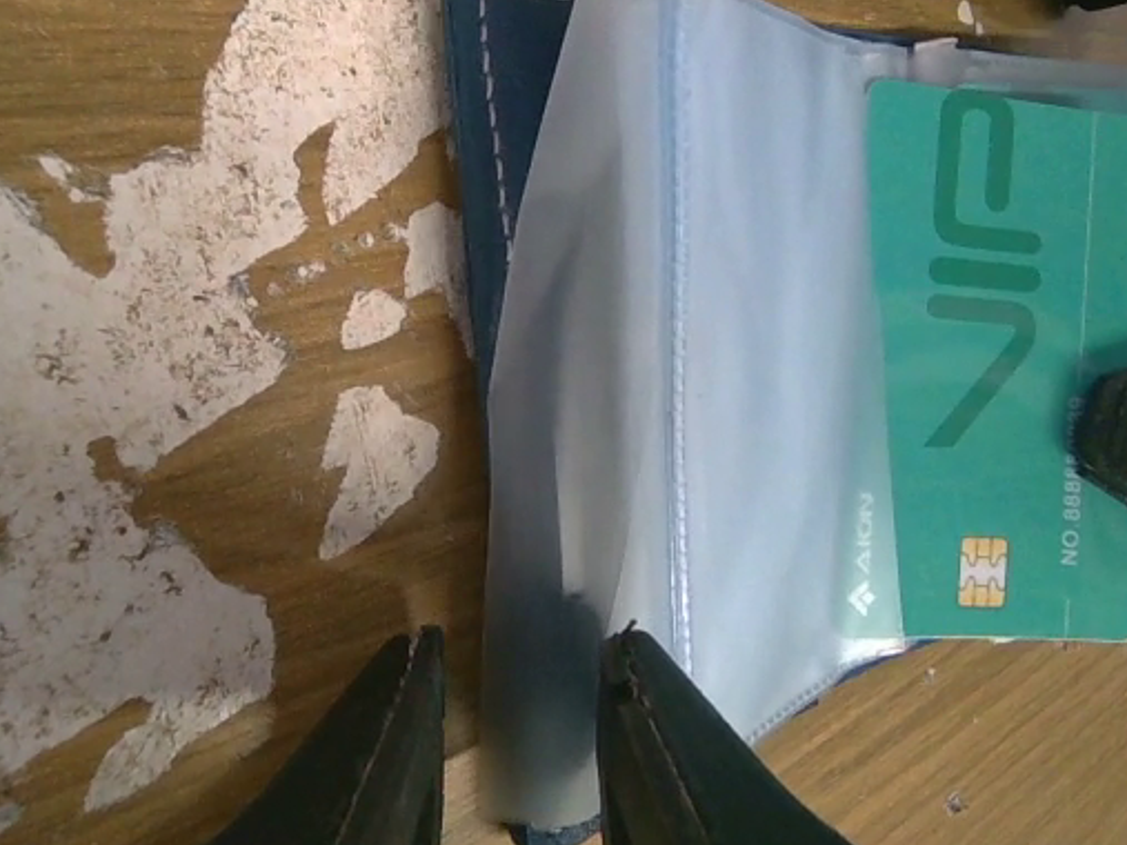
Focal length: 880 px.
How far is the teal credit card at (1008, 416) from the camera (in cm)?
14.0
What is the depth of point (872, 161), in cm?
12.9
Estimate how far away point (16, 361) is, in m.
0.075
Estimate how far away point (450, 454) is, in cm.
10.0
